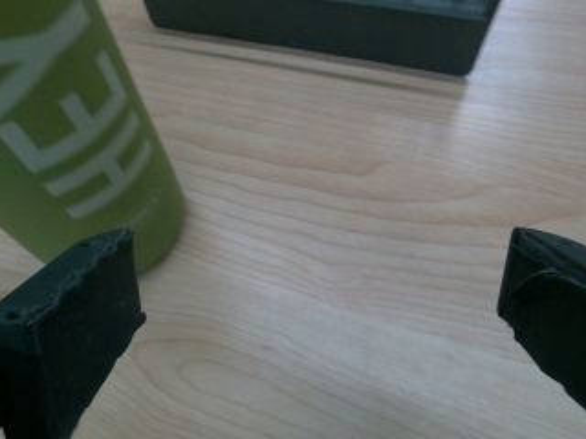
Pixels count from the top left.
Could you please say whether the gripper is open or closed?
It is open.

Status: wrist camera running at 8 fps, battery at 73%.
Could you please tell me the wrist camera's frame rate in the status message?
The wrist camera is running at 8 fps.

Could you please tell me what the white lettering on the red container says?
The container with the white lettering is actually green rather than red, and the letters appear to read "HEY".

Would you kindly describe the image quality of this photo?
The photo is somewhat soft and grainy, though the scene is lit well enough to make out the main objects.

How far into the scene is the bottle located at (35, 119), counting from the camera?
10.5 centimetres.

